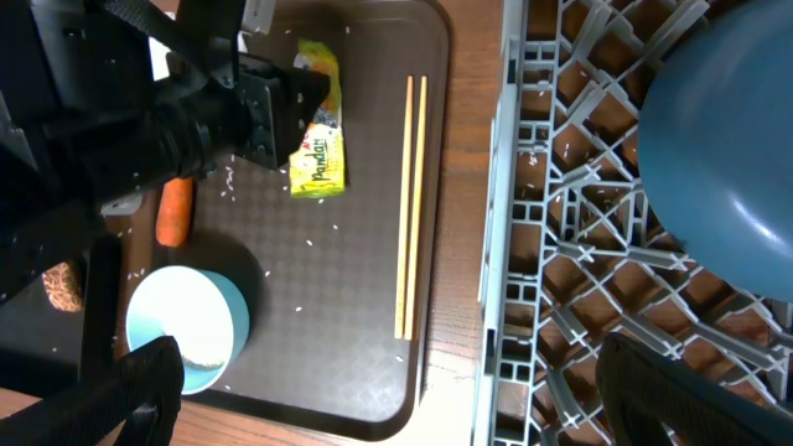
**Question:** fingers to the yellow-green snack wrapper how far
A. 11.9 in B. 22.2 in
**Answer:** A

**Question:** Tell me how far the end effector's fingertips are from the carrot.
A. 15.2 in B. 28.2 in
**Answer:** A

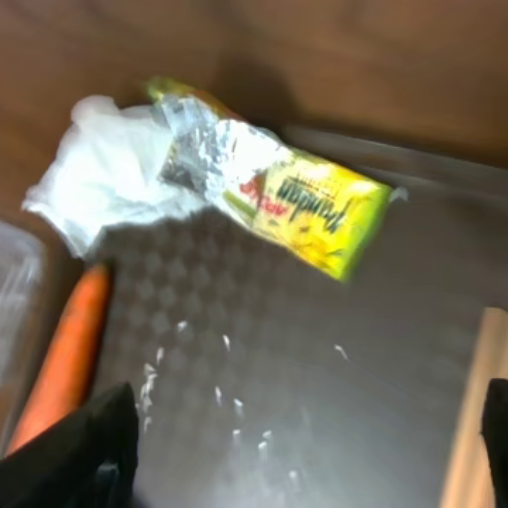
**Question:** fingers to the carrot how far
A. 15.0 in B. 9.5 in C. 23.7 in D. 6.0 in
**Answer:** B

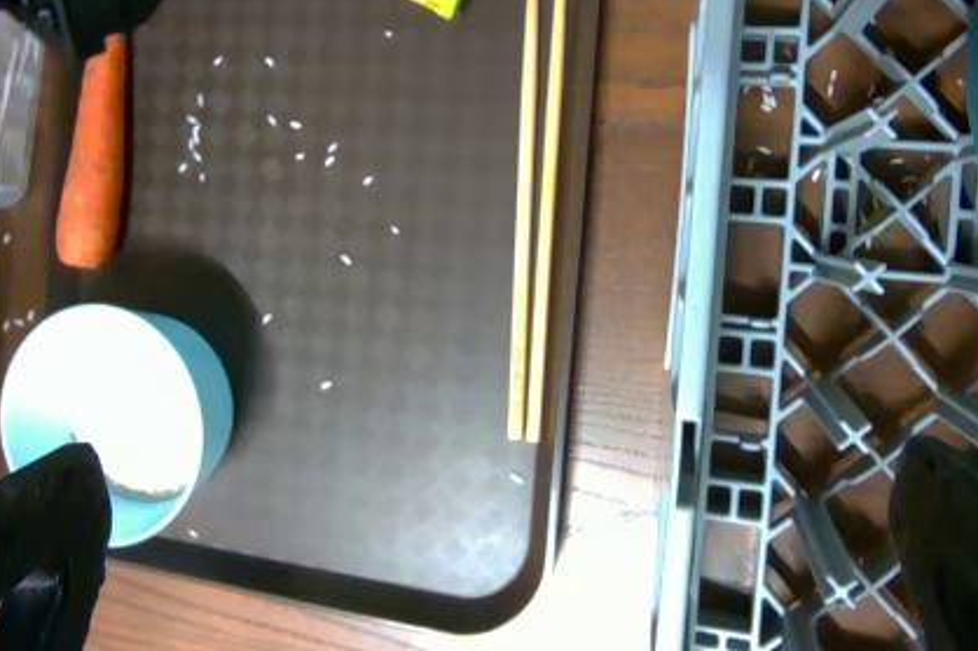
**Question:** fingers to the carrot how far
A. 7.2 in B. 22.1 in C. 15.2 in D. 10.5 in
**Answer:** C

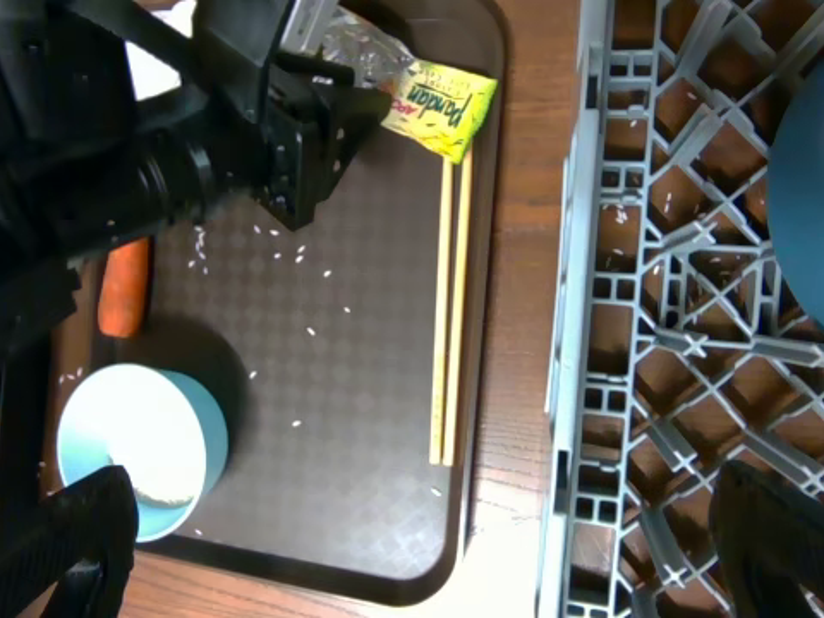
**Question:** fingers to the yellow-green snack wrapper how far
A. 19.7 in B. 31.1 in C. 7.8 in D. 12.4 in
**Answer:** D

